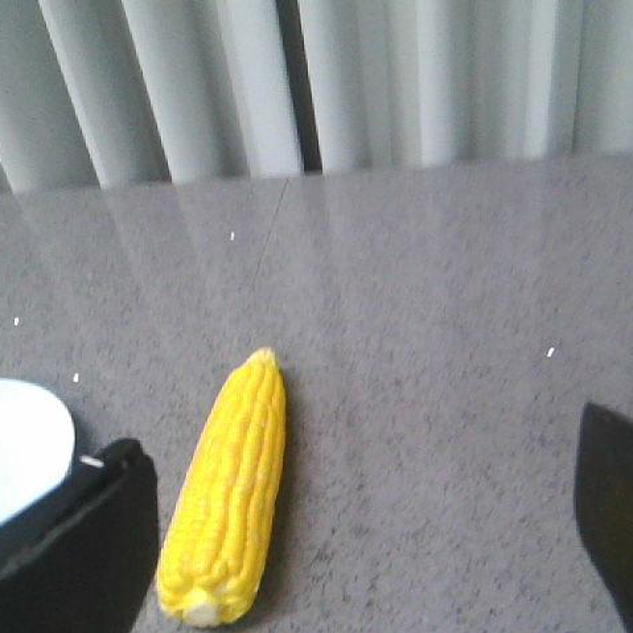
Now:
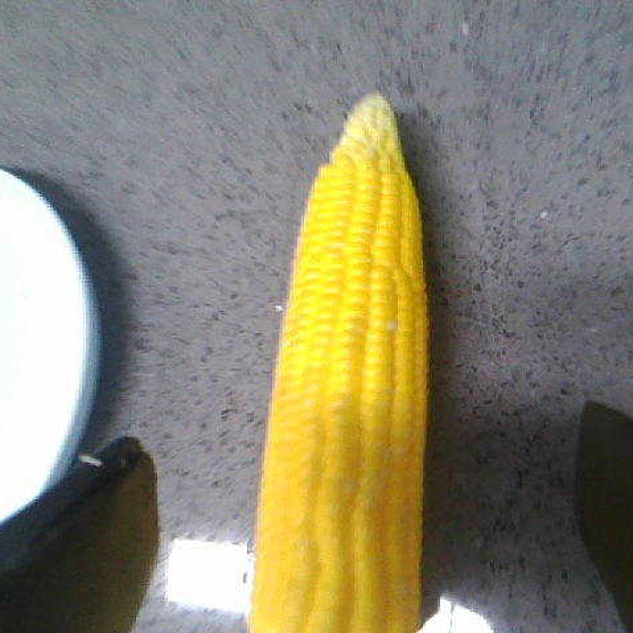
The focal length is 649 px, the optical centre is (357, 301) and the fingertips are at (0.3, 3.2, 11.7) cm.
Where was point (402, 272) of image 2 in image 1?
[271, 407]
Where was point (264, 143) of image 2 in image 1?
[199, 382]
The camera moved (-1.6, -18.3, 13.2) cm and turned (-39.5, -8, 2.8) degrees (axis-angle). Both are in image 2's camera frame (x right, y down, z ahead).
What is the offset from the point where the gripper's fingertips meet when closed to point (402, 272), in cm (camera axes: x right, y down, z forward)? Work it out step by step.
Same point in image 1: (271, 407)
Lens distortion: small
With the camera's turn undone = (271, 407) rotated by (39.5, 8, -2.8) degrees = (354, -74)
Shift in y = -74 − 272 = -346 px
Pixels from centre = -74 − 301 = -375 px
Depth = (focal length × move down − pixels from centre × move ahead) / shift = (649 × (-18.3) − (-375) × 13.2) / (-346) = (-11876.7 − (-4950)) / (-346) = -6926.7 / (-346) = 20.0 cm
Right of the camera = (x − centre x) × depth / focal length = (402 − 357) × 20.0 / 649 = 1.4 cm
Down from the camera = (y − centre y) × depth / focal length = (272 − 301) × 20.0 / 649 = -0.9 cm
From the fingertips = (right, down, depth) − fingertips = (1.4, -0.9, 20.0) − (0.3, 3.2, 11.7) = (1.1, -4.1, 8.3) cm
Is that point where the fingertips would close? no
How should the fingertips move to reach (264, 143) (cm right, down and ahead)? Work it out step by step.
Same point in image 1: (199, 382)
Lens distortion: small
With the camera's turn undone = (199, 382) rotated by (39.5, 8, -2.8) degrees = (270, -100)
Shift in y = -100 − 143 = -243 px
Pixels from centre = -100 − 301 = -401 px
Depth = (focal length × move down − pixels from centre × move ahead) / shift = (649 × (-18.3) − (-401) × 13.2) / (-243) = (-11876.7 − (-5293.2)) / (-243) = -6583.5 / (-243) = 27.1 cm
Right of the camera = (x − centre x) × depth / focal length = (264 − 357) × 27.1 / 649 = -3.9 cm
Down from the camera = (y − centre y) × depth / focal length = (143 − 301) × 27.1 / 649 = -6.6 cm
From the fingertips = (right, down, depth) − fingertips = (-3.9, -6.6, 27.1) − (0.3, 3.2, 11.7) = (-4.2, -9.8, 15.4) cm
Is that point where the fingertips would close? no
